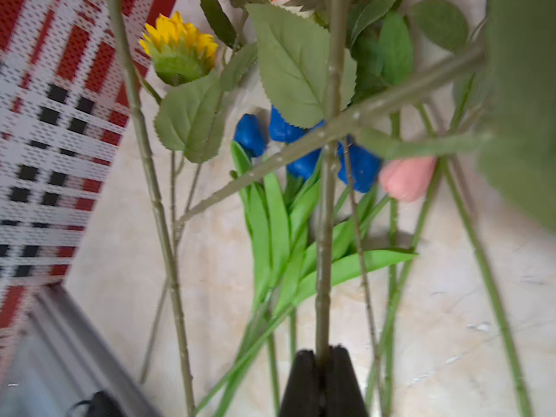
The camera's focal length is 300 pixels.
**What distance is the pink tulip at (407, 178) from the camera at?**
Close to 20.6 cm.

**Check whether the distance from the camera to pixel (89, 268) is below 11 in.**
no

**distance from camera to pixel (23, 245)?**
Looks like 49.7 cm.

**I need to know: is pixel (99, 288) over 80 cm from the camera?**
no

